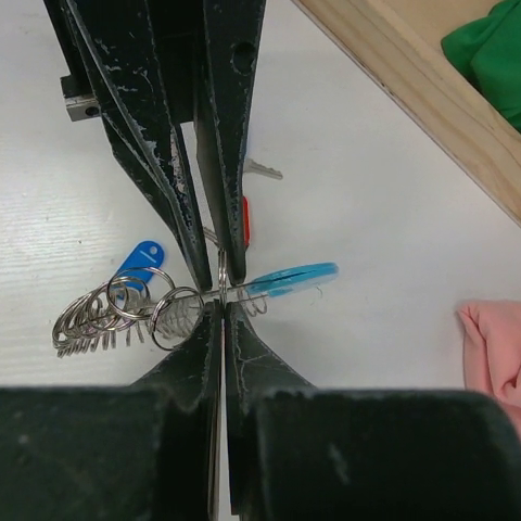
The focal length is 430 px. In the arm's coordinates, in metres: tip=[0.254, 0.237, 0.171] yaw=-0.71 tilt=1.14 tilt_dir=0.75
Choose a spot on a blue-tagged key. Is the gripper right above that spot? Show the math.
Blue-tagged key: pixel (149, 254)
Going straight down, the gripper lands at: (173, 337)
Gap right in the picture ≈ -0.019 m
Gap up in the picture ≈ 0.059 m
Picture right, in the arm's axes = (cos(yaw), sin(yaw)) = (cos(-0.71), sin(-0.71)) = (0.758, -0.652)
Picture up, in the arm's axes = (-sin(yaw), cos(yaw)) = (0.652, 0.758)
Move = gap right · picture right + gap up · picture up = -0.019 · (0.758, -0.652) + 0.059 · (0.652, 0.758) = (0.024, 0.057) m
Goal = tip + move = (0.254, 0.237) + (0.024, 0.057) = (0.278, 0.294) m
Length of the move = √(0.024² + 0.057²) = 0.062 m
Lined up (within 0.02 m)? 0.062 ≥ 0.02, so no
